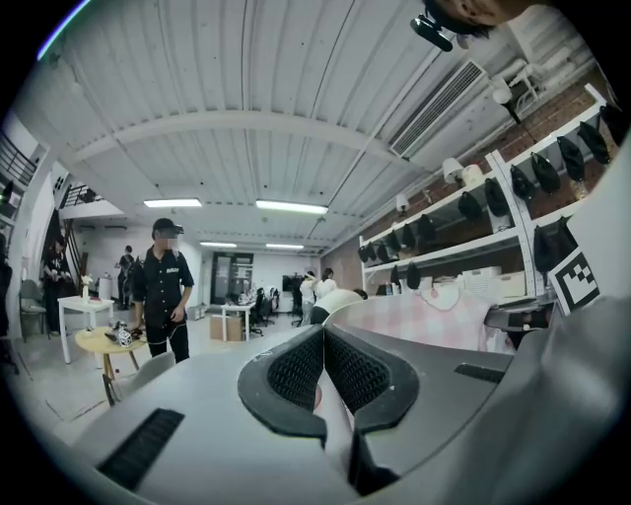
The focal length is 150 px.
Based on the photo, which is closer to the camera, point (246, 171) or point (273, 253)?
point (246, 171)

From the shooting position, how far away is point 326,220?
3750 mm

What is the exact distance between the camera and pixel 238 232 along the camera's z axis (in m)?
4.385

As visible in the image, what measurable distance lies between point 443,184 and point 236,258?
5.943 m

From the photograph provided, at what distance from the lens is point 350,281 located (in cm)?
394.9

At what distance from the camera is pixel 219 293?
4949 millimetres

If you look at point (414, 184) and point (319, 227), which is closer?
point (414, 184)

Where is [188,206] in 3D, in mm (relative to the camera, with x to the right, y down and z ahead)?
(-2921, -1034, 2653)

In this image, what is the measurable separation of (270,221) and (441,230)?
3.586 meters

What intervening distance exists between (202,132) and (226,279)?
504.0cm

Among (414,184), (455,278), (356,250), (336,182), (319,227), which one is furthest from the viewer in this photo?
(319,227)

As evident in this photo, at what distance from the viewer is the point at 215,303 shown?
485.2cm

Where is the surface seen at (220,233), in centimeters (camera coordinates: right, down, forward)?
(-321.9, -63.2, 434.8)

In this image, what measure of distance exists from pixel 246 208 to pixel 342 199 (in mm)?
2054

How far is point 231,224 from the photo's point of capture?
3.808 meters

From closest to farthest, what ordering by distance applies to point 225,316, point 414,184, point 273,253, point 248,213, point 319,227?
point 414,184 → point 225,316 → point 248,213 → point 319,227 → point 273,253

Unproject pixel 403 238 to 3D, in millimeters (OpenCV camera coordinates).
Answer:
(891, -152, 1445)

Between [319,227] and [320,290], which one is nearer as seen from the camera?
[320,290]

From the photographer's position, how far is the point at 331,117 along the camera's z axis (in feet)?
4.174

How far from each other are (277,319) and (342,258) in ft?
9.701

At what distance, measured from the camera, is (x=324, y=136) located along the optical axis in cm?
131.8

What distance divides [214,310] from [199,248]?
2350 millimetres

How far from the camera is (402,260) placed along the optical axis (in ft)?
4.939
